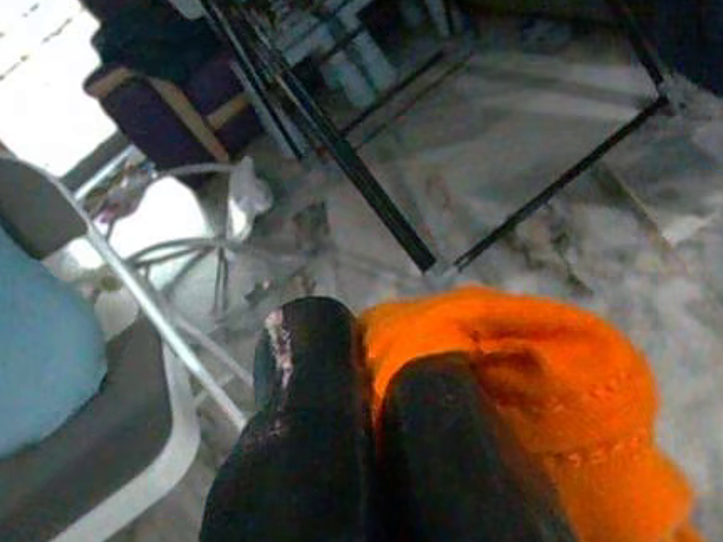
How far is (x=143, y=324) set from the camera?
97.2 cm

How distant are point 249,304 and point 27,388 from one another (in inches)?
29.19

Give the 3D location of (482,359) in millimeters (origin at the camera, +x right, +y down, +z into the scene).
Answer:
(15, 11, 85)

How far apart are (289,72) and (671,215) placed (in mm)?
672

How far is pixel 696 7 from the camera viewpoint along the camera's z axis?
0.748 meters

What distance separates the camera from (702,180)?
115.1 centimetres

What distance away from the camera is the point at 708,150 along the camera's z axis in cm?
118.8

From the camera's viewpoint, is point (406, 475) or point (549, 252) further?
point (549, 252)

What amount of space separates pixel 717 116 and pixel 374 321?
4.352 ft

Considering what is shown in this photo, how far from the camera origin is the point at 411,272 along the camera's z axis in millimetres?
1366

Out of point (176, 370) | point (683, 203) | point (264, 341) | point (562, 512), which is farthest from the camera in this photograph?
point (683, 203)

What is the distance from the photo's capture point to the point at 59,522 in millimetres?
728

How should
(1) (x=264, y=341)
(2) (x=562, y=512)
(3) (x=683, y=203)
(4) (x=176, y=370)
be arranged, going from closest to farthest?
(2) (x=562, y=512) → (1) (x=264, y=341) → (4) (x=176, y=370) → (3) (x=683, y=203)

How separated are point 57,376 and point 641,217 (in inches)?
37.11

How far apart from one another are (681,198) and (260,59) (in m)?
0.736

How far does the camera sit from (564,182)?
1.254m

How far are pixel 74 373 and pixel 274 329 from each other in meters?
0.872

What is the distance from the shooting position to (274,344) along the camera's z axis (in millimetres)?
84

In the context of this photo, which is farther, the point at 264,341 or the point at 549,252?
the point at 549,252

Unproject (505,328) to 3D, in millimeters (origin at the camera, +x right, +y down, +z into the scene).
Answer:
(18, 7, 86)

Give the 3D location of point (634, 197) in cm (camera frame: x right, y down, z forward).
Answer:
(46.5, -12.5, 119.7)

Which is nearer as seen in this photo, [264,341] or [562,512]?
[562,512]

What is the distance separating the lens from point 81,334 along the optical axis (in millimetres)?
870
